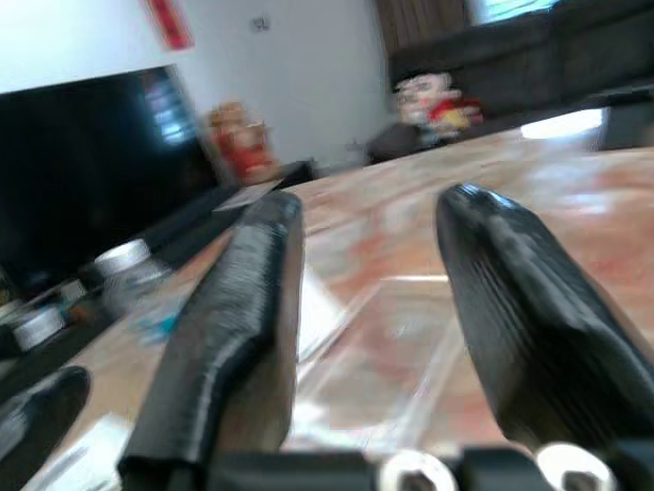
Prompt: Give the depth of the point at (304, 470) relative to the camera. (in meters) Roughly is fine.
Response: Somewhere near 0.05 meters.

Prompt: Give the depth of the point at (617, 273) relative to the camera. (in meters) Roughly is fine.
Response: Somewhere near 0.27 meters.

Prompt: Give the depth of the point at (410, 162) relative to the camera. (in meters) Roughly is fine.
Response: Somewhere near 0.71 meters.

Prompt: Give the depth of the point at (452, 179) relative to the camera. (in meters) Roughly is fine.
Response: Somewhere near 0.55 meters.

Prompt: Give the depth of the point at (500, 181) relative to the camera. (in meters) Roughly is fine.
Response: Somewhere near 0.48 meters.

